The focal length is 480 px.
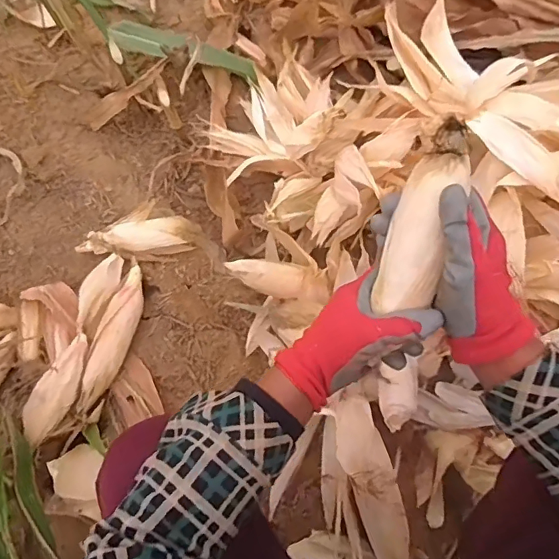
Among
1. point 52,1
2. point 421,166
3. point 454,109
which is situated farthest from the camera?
point 52,1

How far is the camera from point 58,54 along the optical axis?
1261 millimetres

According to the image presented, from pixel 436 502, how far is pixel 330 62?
90.4 centimetres

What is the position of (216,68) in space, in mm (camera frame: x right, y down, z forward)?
(-151, -502, 1138)

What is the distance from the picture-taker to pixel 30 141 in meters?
1.120

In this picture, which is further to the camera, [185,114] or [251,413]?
[185,114]

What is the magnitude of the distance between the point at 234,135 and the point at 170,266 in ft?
0.984

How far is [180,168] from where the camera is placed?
1.095 m

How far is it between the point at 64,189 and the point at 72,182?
0.027 m

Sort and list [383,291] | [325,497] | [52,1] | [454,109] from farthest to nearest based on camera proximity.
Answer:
[52,1]
[454,109]
[325,497]
[383,291]

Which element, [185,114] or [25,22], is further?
[25,22]

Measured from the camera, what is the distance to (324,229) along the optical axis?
874 mm

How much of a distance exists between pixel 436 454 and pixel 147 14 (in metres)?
1.249

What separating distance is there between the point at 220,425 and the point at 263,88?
824mm

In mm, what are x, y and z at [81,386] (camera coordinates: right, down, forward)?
(-347, 187, 841)

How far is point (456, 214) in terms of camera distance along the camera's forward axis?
0.340 m

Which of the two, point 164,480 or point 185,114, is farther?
point 185,114

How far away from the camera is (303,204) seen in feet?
3.043

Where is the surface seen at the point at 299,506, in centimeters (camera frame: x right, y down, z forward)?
(3.4, 38.0, 79.9)

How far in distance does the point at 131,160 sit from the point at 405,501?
35.53 inches

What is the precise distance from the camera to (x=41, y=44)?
4.160 feet

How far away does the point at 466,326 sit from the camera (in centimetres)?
37.4

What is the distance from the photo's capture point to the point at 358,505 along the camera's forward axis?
0.746 m
